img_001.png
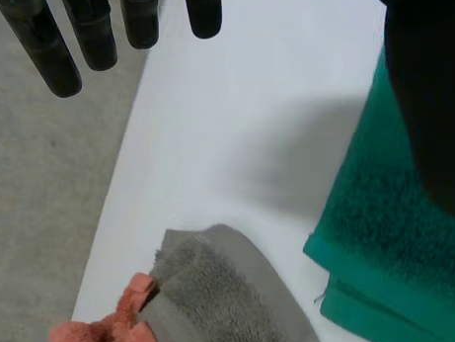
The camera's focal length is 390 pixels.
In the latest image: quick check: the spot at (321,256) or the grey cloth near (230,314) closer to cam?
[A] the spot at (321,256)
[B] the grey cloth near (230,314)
A
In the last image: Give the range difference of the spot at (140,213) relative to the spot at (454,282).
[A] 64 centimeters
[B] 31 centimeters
B
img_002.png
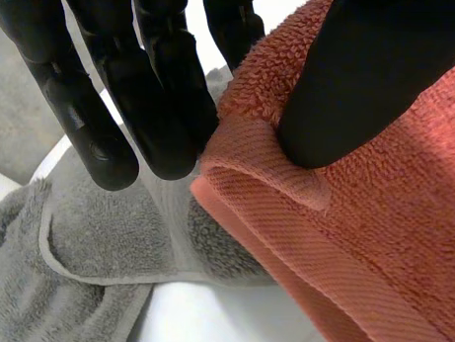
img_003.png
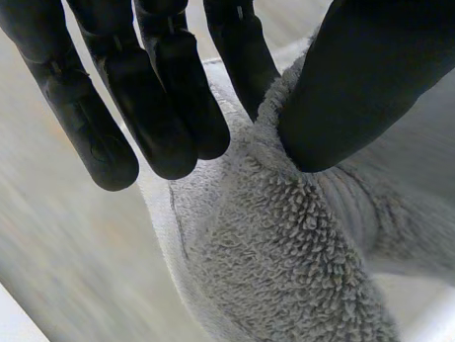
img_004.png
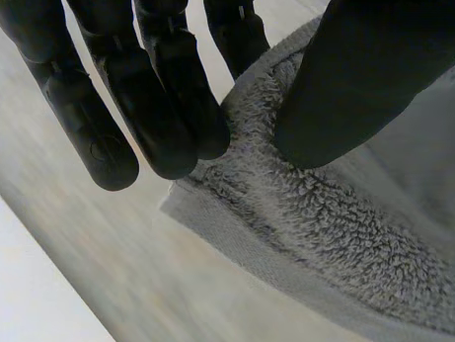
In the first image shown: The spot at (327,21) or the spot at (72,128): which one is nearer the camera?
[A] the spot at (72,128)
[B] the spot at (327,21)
B
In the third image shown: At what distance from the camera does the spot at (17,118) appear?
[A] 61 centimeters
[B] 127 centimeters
A
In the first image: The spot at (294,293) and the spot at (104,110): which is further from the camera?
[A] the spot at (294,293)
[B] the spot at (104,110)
B
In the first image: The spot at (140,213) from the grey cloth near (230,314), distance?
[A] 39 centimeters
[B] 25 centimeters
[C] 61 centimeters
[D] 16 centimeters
B
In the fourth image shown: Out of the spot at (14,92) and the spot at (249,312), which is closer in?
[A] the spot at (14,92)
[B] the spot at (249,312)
B
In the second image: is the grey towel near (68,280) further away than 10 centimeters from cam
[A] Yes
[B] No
A
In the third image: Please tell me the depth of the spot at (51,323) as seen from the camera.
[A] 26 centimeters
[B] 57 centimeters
B
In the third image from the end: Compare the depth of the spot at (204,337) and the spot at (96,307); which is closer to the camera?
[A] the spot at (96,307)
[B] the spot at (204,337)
B
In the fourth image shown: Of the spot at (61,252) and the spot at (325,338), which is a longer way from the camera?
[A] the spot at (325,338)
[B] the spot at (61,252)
B
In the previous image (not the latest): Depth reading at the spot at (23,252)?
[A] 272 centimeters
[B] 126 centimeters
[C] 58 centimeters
C
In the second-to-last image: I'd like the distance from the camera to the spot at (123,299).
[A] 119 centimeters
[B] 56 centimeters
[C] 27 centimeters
B
